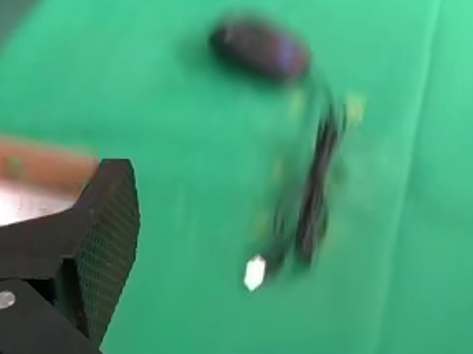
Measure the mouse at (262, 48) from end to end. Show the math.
Real span ≈ 9.0 cm
Edge pixels: (214, 30), (308, 66)
Span in pixels = √((308 - 214)² + (66 - 30)²) = 101 px
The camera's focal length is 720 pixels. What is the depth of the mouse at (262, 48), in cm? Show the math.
Depth = focal length × real span / span in pixels = 720 × 9.0 / 101 = 64.2 cm
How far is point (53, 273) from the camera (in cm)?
11.5
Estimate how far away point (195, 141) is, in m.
0.588
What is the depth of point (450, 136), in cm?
58.3
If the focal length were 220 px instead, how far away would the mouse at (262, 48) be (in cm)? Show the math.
Depth = focal length × real span / span in pixels = 220 × 9.0 / 101 = 19.6 cm
